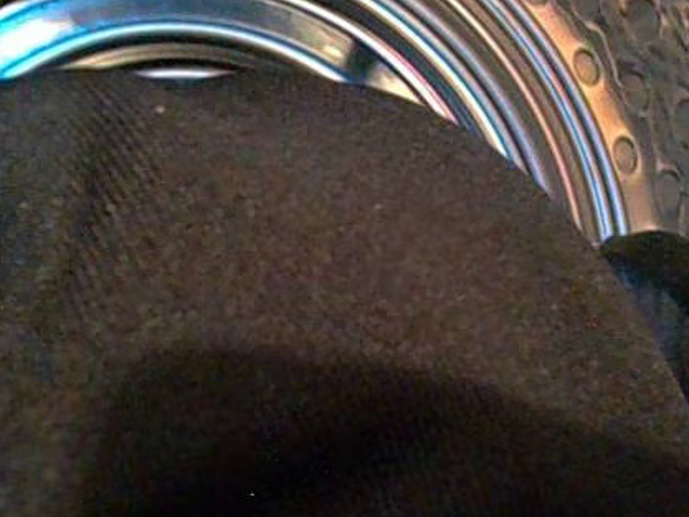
The estimated depth of pixel (x=70, y=4) from the camera is 41 cm.
The estimated depth of pixel (x=605, y=190) from the camera is 44 cm.
The estimated depth of pixel (x=403, y=2) from the camera is 44 cm.
